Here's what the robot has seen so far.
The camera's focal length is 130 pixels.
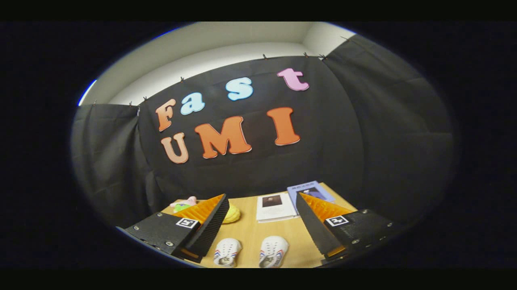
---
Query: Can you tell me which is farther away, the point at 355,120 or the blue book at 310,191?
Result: The point at 355,120.
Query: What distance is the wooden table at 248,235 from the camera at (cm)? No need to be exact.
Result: 45 centimeters.
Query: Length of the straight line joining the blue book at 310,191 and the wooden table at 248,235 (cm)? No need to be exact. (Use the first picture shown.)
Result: 41 centimeters.
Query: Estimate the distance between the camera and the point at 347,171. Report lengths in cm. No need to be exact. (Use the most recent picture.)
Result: 84 centimeters.
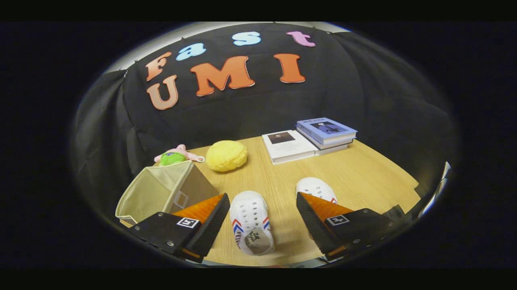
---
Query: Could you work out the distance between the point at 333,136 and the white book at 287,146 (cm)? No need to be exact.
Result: 19 centimeters.
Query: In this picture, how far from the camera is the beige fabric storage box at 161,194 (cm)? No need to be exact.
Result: 29 centimeters.
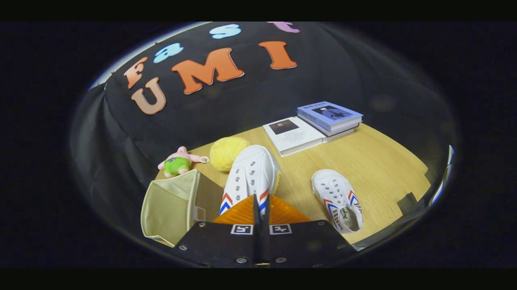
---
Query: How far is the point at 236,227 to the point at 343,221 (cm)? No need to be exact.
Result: 20 centimeters.
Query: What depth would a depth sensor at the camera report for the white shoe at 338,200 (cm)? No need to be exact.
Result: 20 centimeters.
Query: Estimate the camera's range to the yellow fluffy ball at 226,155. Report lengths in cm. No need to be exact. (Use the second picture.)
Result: 43 centimeters.
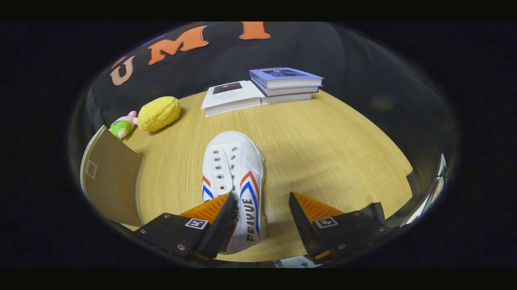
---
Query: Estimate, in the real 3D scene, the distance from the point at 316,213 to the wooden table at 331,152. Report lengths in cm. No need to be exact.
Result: 17 centimeters.
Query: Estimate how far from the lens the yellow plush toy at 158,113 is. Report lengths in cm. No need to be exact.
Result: 28 centimeters.
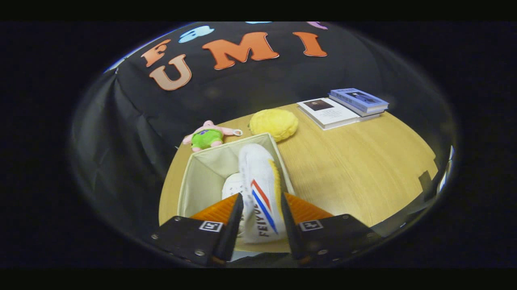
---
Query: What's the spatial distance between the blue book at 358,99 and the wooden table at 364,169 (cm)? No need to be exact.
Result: 34 centimeters.
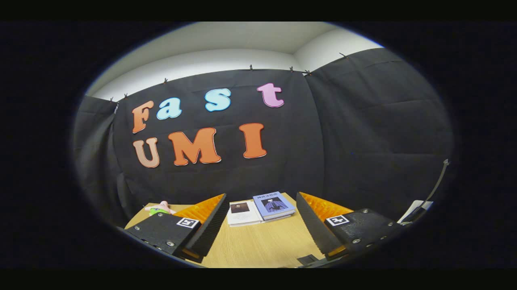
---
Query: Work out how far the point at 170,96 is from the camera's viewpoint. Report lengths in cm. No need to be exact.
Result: 78 centimeters.
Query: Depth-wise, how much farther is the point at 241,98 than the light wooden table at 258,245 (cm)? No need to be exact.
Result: 49 centimeters.
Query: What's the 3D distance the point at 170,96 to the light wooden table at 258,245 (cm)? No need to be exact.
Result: 126 centimeters.
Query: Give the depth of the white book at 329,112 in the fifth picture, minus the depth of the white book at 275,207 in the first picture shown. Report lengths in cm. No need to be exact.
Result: -17 centimeters.
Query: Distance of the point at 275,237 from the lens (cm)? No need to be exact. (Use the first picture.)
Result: 37 centimeters.
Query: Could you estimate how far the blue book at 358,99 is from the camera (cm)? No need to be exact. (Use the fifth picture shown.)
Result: 40 centimeters.
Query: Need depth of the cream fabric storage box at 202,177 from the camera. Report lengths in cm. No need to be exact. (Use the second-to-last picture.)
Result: 27 centimeters.
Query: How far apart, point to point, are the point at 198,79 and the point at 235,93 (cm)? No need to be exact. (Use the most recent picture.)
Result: 36 centimeters.
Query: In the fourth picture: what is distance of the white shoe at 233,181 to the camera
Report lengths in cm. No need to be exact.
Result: 15 centimeters.
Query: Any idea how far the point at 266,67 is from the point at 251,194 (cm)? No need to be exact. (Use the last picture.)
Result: 157 centimeters.
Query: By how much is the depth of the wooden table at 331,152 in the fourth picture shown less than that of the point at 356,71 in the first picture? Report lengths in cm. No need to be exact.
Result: 41 centimeters.
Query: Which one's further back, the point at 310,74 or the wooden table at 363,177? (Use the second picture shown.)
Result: The point at 310,74.
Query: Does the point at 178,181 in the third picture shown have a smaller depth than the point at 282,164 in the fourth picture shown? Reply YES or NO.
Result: NO.
